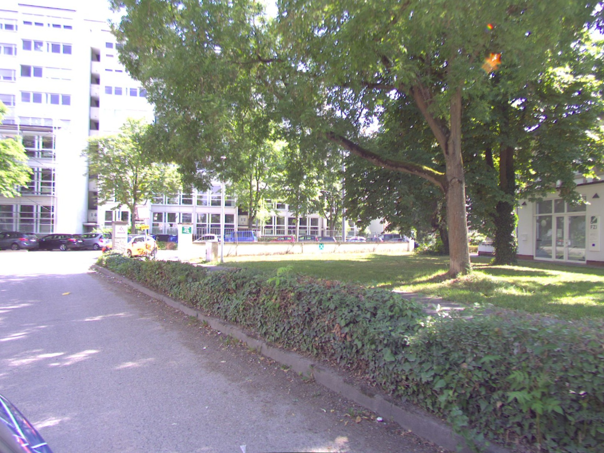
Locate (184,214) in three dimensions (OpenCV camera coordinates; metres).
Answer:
(-15.39, -1.51, 49.49)

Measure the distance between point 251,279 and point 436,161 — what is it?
8.88 meters

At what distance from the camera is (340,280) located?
10011 millimetres

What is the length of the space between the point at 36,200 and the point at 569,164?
4418cm

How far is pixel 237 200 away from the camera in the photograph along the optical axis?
1996 inches

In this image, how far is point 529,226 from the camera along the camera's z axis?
21.1 meters

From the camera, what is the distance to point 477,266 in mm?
8837

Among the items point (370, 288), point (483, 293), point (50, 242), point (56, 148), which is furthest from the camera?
point (56, 148)

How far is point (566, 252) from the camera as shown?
829 inches

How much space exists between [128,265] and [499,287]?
11209 millimetres

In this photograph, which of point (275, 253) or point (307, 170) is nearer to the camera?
point (307, 170)

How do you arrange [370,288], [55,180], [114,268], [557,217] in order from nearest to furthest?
[370,288]
[114,268]
[557,217]
[55,180]

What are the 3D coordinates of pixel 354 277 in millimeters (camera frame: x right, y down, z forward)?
(1484, 1397, 10652)

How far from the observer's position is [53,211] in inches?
1796

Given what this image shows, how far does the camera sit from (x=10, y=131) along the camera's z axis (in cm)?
3761

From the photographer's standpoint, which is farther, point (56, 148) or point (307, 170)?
point (56, 148)

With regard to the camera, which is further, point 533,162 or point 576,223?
point 576,223

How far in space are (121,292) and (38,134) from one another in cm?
3826

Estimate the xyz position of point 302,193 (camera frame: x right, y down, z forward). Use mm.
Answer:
(14, -2553, 30161)

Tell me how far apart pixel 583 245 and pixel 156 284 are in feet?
70.9

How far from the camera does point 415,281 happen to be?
9442mm

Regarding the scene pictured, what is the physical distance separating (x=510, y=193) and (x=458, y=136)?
17.1 ft

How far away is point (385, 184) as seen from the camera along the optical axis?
45.9 ft
